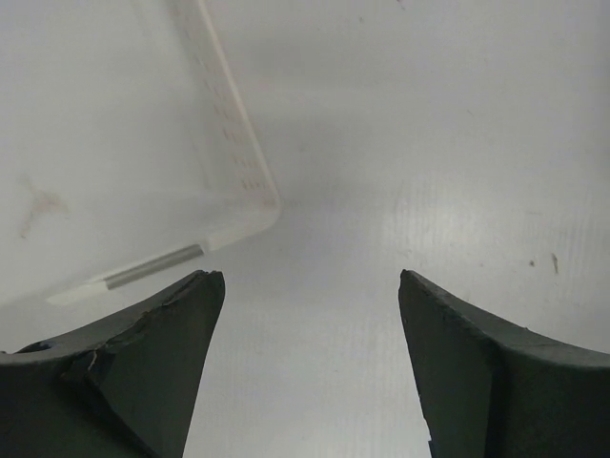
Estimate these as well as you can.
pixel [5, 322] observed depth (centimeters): 29.9
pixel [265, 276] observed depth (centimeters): 28.0
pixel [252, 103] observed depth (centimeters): 26.8
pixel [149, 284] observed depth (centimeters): 28.7
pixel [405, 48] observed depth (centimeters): 25.7
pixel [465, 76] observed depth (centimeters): 25.6
